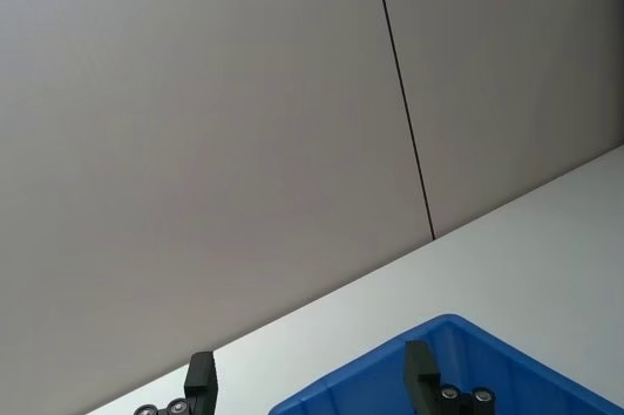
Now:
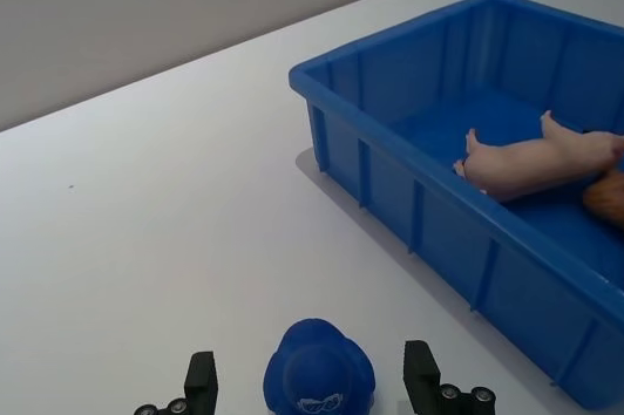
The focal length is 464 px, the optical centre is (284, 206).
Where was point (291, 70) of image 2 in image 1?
[268, 414]
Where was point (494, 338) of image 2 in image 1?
out of view
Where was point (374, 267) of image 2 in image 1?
out of view
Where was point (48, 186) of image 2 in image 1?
out of view
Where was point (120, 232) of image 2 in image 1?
out of view
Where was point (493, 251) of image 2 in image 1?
out of view
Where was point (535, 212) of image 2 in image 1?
out of view
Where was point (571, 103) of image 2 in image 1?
out of view
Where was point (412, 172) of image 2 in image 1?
out of view
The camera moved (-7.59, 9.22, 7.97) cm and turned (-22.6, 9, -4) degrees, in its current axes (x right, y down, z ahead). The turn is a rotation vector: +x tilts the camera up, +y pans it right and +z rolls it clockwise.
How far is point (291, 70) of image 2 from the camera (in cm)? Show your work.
Match in image 1: (268, 414)
Lens distortion: small
Without the rotation = (268, 414) rotated by (22.6, -9, 4) degrees = (190, 216)
Parallax in y = 216 - 70 = 146 px
Pixels from centre = 216 - 206 = 10 px
Depth = (focal length · move down - pixels from centre · move ahead) / parallax = (464 · 9.22 - 10 · 7.97) / 146 = (4278.08 - 79.7) / 146 = 4198.38 / 146 = 28.8 cm
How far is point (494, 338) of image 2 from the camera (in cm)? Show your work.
Match in image 1: out of view, so can't triangulate
Depth by eye ≈ 21.4 cm
